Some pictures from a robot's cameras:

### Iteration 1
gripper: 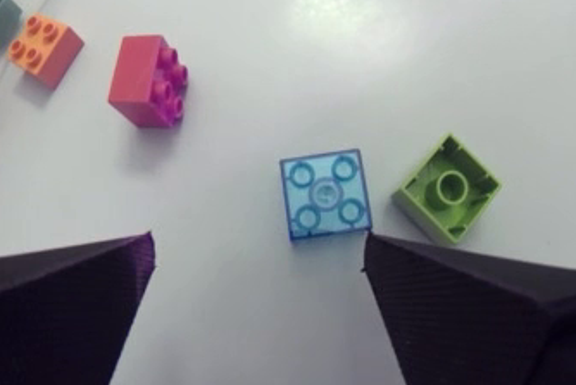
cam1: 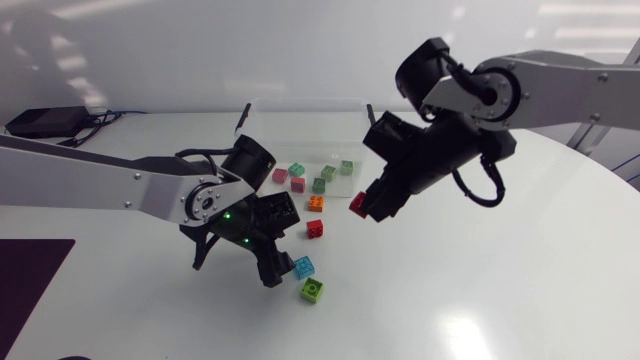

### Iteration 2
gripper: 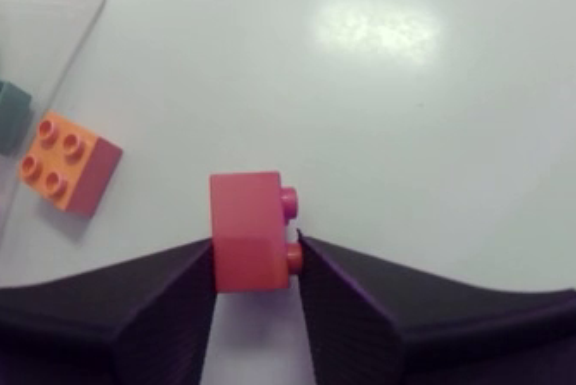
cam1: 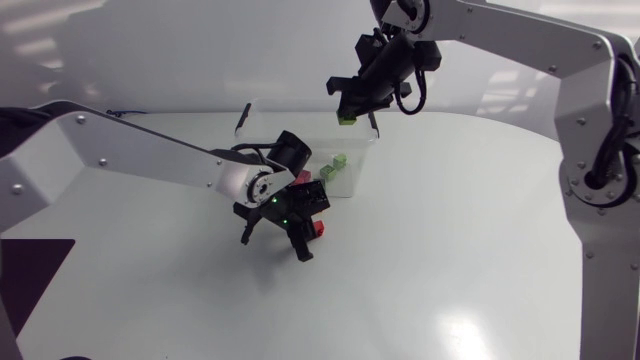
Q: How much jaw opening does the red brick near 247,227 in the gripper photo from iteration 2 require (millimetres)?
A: I'd estimate 19 mm.
